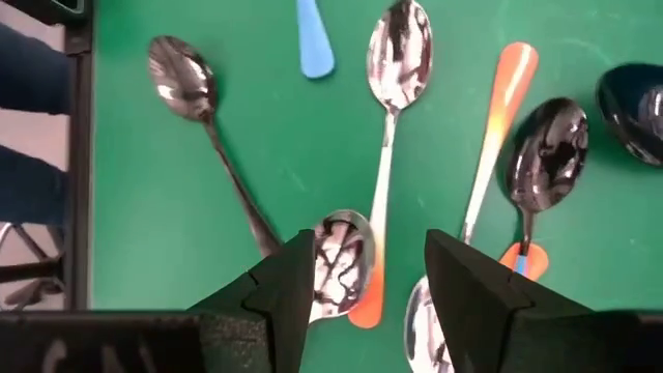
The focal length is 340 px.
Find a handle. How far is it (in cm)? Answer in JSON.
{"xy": [316, 55], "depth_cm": 20.2}
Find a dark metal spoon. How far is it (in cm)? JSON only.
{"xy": [182, 76], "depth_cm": 20.4}
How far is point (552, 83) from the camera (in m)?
0.172
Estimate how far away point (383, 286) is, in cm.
18.2
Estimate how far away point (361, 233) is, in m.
0.171
